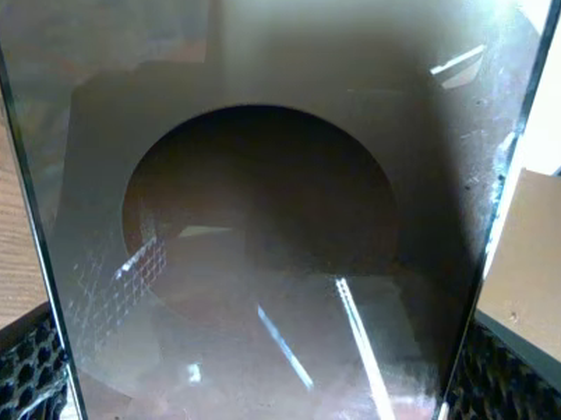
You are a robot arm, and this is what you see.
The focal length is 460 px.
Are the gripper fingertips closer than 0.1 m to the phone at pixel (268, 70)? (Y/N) Y
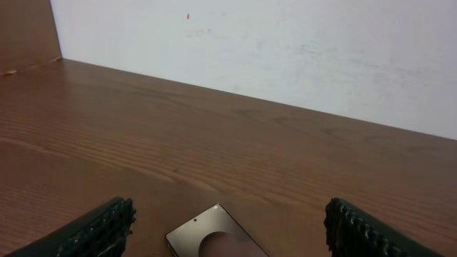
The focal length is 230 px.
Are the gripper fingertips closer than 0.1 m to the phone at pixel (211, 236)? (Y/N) N
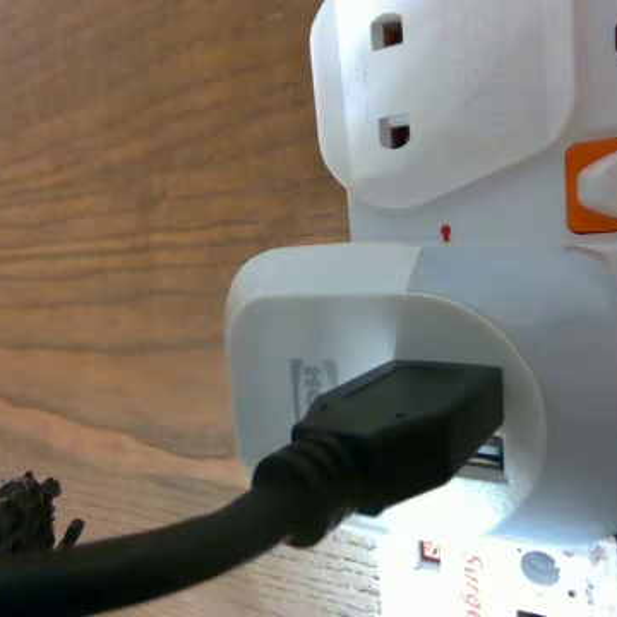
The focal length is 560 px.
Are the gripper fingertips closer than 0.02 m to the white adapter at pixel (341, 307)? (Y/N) N
